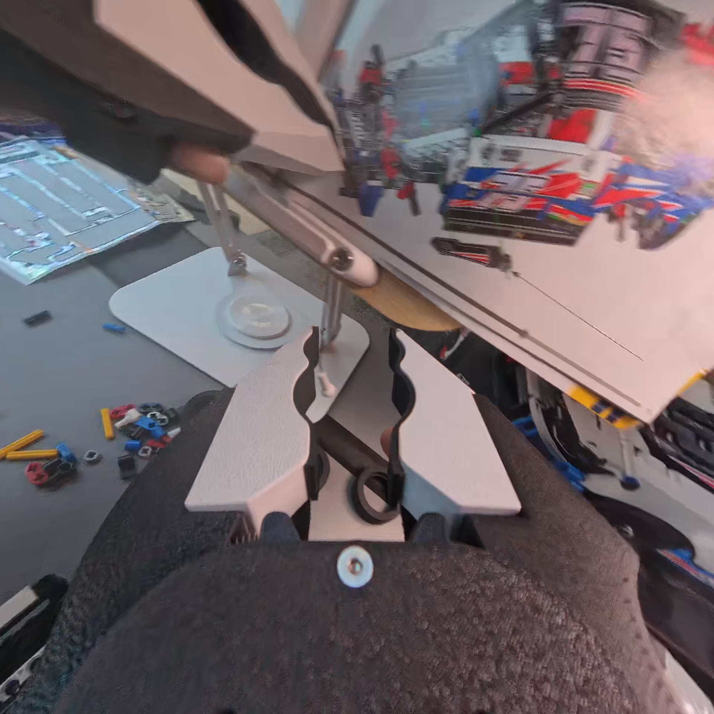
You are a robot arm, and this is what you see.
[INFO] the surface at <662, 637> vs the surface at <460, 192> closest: the surface at <460, 192>
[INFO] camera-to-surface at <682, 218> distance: 13.6 centimetres
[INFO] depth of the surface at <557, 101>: 12.0 centimetres
